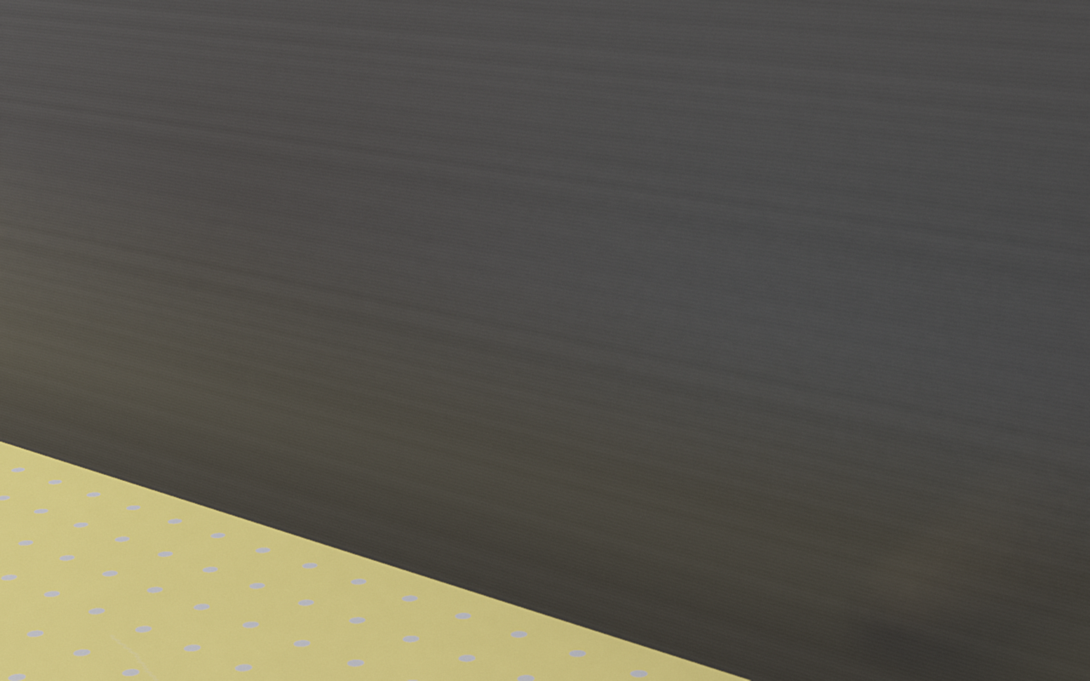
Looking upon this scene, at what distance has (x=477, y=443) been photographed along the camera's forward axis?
0.373m

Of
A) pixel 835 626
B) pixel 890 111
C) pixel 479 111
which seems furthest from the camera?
pixel 479 111

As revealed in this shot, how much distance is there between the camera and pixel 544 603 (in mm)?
370

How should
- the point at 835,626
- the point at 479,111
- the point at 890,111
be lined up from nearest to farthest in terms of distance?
the point at 890,111 < the point at 835,626 < the point at 479,111

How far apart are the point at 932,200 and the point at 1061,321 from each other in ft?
0.085

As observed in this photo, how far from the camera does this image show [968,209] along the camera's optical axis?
11.71 inches

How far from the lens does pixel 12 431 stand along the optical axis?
471 millimetres

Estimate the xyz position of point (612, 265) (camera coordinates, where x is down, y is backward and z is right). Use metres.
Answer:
(-0.012, -0.343, 0.011)

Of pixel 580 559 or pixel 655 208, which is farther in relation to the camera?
pixel 580 559

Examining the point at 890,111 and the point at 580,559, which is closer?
the point at 890,111

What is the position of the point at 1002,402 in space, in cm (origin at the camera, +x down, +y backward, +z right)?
(0.9, -30.0, 6.6)

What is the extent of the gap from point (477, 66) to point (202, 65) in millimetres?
72

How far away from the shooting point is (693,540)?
0.344 metres

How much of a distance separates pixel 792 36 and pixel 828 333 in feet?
0.148

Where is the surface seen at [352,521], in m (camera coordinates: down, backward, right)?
(0.035, -0.400, -0.037)

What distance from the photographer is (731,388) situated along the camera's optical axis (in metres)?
0.332

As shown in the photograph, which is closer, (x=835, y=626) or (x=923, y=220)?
(x=923, y=220)

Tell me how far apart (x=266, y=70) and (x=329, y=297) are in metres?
0.044

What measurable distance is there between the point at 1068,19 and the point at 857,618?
99 mm

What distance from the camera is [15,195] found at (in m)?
0.451

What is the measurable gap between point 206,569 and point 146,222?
7.5cm

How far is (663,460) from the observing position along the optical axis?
1.131 ft

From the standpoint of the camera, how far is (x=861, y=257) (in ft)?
1.021
